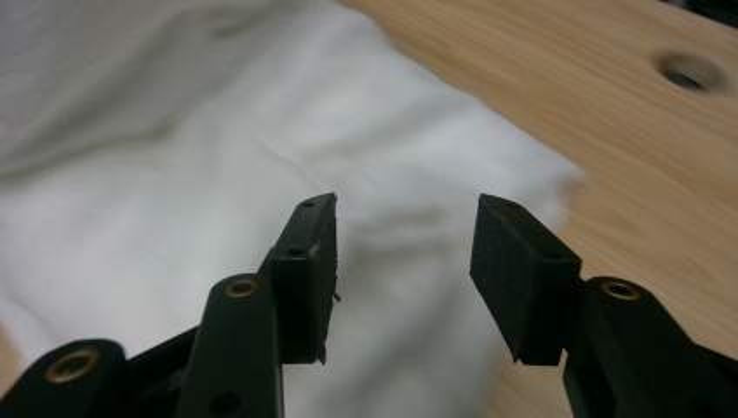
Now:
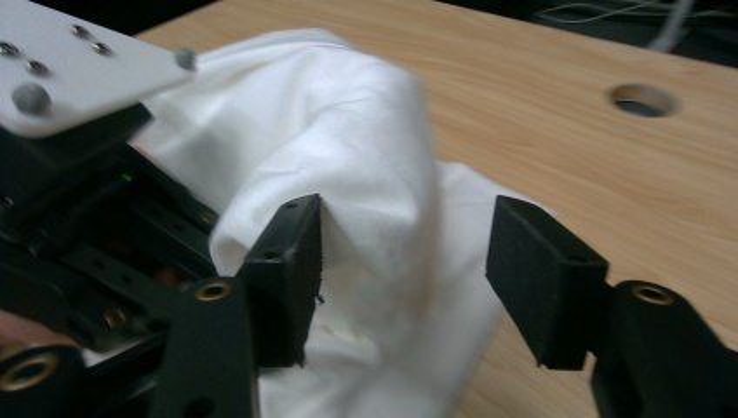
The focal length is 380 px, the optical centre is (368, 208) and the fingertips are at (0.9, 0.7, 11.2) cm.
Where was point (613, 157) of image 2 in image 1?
[660, 132]
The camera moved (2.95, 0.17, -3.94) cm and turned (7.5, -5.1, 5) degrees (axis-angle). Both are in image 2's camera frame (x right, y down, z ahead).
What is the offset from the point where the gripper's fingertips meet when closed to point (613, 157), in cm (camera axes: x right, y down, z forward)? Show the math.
Match in image 1: (660, 132)
Lens distortion: small
Without the rotation = (660, 132) rotated by (-7.5, 5.1, -5) degrees = (704, 151)
Disparity in x = 704 − 613 = 91 px
Pixels from centre = 704 − 368 = 336 px
Depth = (focal length × move right − pixels from centre × move ahead) ÷ disparity = (380 × 2.95 − 336 × (-3.94)) ÷ 91 = (1121 − (-1323.84)) ÷ 91 = 2444.84 ÷ 91 = 26.9 cm
Right of the camera ≈ 17.6 cm
Down from the camera ≈ -3.6 cm
From the fingertips = (right, down, depth) − fingertips = (17.6, -3.6, 26.9) − (0.9, 0.7, 11.2) = (16.7, -4.3, 15.7) cm
Between the fingers? no
